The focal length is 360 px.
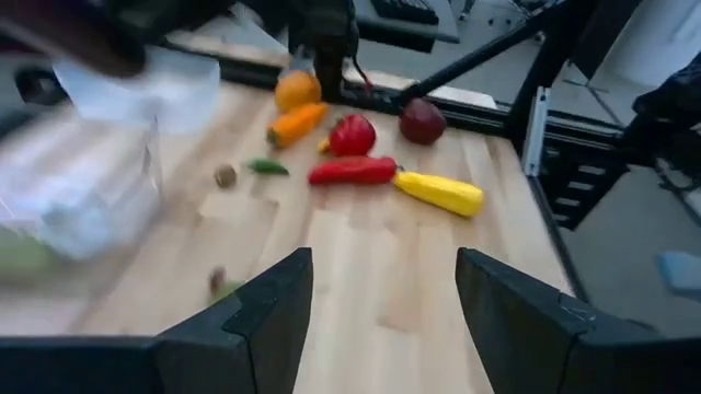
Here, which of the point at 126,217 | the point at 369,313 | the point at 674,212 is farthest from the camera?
the point at 674,212

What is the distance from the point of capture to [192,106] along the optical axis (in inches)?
19.84

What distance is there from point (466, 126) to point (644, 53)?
402.8cm

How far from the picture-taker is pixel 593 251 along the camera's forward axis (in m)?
1.718

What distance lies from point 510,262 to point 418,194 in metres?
0.143

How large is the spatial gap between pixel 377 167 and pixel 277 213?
148mm

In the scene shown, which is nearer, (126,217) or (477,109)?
(126,217)

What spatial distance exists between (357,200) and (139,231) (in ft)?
0.835

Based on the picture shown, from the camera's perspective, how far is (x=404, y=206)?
0.476 meters

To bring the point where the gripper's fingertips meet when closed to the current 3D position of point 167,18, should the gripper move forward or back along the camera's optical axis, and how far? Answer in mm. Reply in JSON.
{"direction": "forward", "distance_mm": 129}

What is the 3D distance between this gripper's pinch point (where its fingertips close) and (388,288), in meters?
0.278

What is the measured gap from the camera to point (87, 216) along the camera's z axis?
327 mm

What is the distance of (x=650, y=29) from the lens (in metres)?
3.322

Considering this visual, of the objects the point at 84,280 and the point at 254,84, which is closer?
the point at 84,280

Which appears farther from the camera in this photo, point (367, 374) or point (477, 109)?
point (477, 109)

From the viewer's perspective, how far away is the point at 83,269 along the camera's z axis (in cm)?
33.6

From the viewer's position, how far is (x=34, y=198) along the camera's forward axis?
0.387 metres

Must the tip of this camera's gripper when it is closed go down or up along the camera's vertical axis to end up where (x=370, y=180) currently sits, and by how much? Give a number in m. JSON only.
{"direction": "up", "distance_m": 0.047}

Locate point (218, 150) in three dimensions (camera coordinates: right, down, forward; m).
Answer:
(-0.191, -0.070, 0.501)

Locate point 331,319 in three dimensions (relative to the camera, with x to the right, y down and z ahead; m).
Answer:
(-0.021, 0.114, 0.341)

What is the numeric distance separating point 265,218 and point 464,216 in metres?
0.262

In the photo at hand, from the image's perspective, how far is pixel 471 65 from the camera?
57.9 cm

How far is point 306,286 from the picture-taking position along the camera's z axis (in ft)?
0.309

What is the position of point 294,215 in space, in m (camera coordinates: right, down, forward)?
(-0.073, 0.018, 0.433)

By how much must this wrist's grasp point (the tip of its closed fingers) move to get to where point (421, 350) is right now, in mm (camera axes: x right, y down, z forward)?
(53, 122, 222)

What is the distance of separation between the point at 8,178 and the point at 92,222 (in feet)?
0.564

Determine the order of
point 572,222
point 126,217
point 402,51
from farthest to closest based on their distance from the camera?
point 402,51 → point 572,222 → point 126,217
